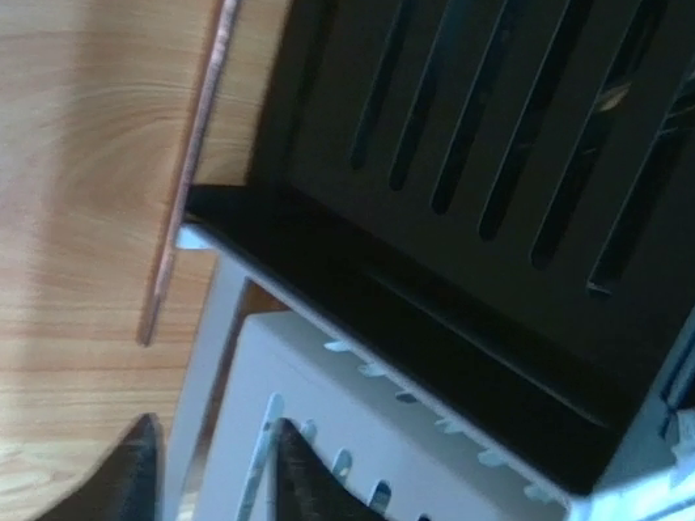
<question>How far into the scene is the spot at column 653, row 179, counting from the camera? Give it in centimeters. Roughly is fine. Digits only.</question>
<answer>16</answer>
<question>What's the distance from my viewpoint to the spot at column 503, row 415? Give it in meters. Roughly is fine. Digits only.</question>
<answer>0.16</answer>
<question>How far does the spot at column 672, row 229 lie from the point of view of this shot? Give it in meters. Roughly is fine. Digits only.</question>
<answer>0.16</answer>
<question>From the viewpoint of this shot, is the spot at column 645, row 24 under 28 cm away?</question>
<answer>yes</answer>
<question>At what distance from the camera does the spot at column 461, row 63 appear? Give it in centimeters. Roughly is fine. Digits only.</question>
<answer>19</answer>
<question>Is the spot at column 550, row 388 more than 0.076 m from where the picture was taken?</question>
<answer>yes</answer>
